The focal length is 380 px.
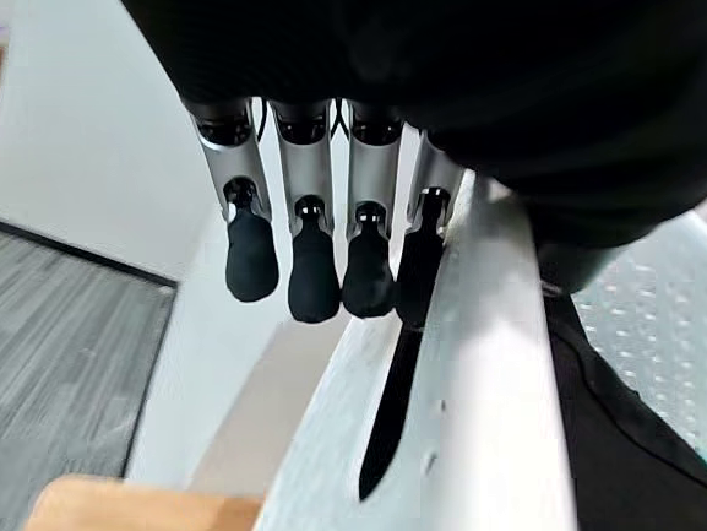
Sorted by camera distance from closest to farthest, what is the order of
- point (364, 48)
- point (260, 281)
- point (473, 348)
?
point (364, 48) → point (473, 348) → point (260, 281)

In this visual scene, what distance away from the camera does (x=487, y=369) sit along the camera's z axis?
8.3 cm

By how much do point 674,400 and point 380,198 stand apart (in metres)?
0.25

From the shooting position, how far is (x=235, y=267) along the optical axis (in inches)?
4.77

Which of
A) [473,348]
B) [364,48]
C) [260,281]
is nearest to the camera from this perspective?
[364,48]

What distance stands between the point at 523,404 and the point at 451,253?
0.04m

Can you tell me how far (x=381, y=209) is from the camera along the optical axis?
12.8 cm

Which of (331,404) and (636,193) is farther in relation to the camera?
(331,404)

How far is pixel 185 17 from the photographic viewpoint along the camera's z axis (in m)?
0.06

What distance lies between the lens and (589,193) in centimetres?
7.2

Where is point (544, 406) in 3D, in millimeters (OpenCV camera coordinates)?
(40, 29, 79)

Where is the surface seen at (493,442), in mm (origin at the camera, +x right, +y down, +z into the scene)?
(27, 34, 72)

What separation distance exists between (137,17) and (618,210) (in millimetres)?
93

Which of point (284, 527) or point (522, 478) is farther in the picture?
point (284, 527)

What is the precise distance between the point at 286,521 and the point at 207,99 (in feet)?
0.43

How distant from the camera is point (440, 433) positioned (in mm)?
79

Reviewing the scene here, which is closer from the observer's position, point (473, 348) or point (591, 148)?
point (591, 148)

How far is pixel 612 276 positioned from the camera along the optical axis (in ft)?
0.75

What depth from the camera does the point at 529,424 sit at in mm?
75

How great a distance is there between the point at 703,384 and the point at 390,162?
25.4cm

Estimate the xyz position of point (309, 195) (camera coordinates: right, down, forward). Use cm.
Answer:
(-1.5, -2.4, 13.1)

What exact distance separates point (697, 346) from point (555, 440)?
0.708 ft

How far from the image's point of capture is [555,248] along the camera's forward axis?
9.6cm
